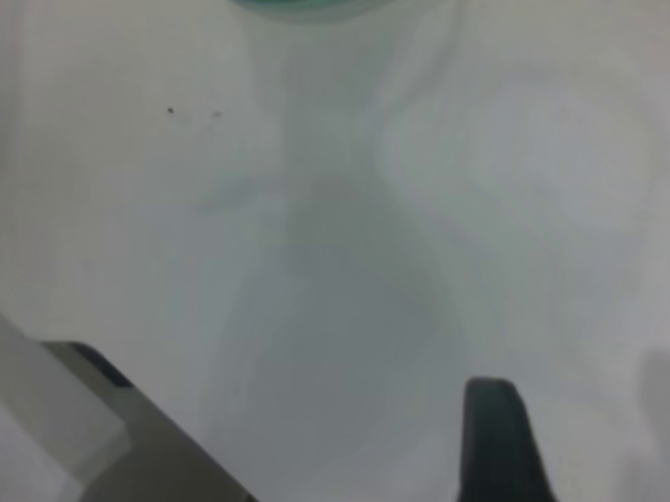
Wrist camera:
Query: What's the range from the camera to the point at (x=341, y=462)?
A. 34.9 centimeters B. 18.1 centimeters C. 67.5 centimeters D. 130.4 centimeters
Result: A
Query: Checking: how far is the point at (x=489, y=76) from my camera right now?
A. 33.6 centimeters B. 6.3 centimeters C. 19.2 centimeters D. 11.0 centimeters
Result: A
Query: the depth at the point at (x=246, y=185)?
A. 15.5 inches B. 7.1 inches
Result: A
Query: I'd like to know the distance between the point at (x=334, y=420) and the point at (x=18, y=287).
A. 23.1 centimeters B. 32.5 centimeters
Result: A
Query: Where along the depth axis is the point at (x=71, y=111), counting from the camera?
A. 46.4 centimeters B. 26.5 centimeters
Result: A
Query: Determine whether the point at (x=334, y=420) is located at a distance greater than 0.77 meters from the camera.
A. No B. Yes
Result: A
